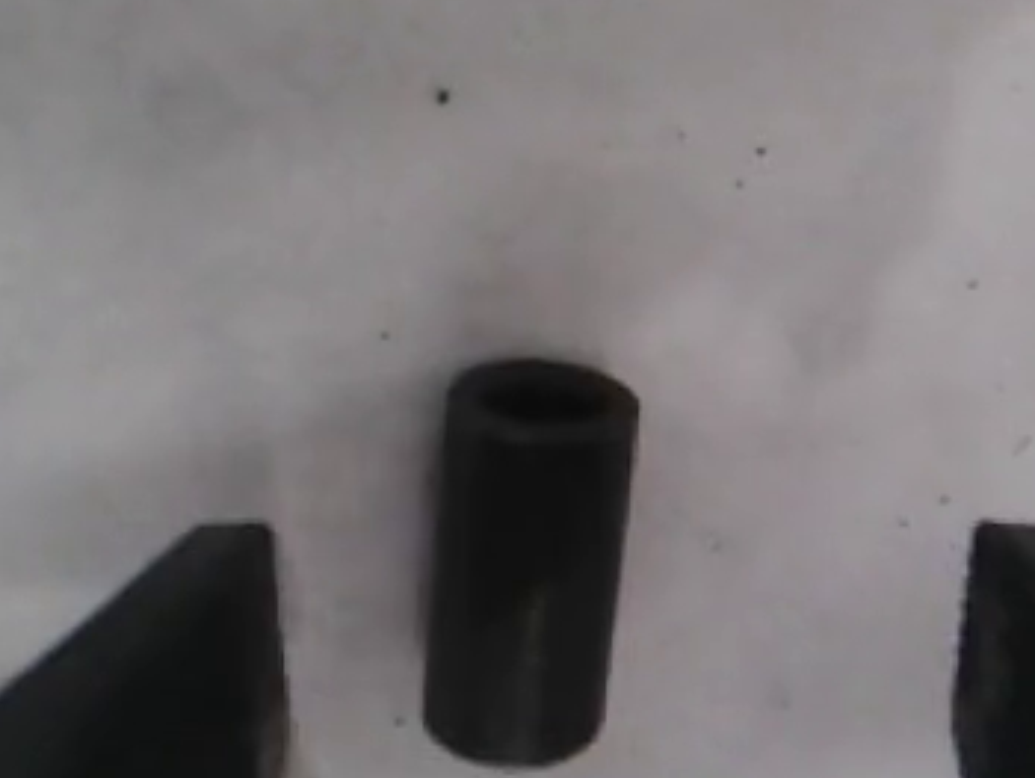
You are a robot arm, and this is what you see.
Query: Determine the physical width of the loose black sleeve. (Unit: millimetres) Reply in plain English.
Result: Around 18 mm across.
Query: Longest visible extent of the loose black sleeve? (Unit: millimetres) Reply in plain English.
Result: Somewhere around 37 mm.
